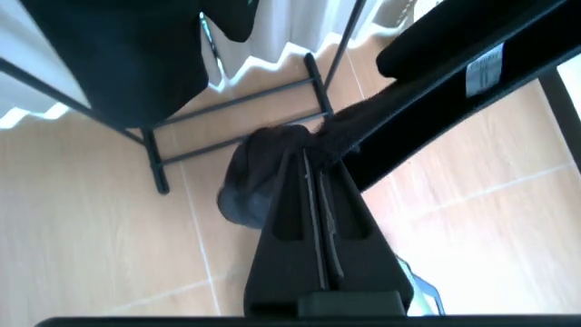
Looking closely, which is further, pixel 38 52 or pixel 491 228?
pixel 491 228

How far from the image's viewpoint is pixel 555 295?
122.0 cm

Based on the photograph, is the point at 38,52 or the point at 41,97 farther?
the point at 41,97

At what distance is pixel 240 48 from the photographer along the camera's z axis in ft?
3.843

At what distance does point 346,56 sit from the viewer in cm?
138.0

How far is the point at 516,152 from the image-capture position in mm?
1333

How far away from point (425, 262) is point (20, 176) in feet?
5.653

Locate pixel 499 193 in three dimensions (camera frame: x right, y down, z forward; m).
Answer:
(0.929, 0.132, 1.294)

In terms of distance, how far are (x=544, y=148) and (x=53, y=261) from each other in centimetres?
215.1

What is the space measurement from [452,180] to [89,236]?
154.1 centimetres

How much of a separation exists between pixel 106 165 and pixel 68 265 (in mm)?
416

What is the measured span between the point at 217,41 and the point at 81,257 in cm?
99.3

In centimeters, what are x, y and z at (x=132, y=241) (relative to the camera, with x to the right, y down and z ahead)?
(-62.6, 31.2, 119.3)

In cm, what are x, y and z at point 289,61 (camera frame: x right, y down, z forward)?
(0.5, -47.1, 136.3)

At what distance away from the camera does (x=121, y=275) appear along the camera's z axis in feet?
3.821

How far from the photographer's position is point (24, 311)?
111.9 centimetres

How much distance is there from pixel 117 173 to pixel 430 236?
52.96 inches

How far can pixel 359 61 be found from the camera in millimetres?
1379

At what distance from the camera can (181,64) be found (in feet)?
1.748

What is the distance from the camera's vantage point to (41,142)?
49.63 inches

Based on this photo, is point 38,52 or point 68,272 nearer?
point 38,52
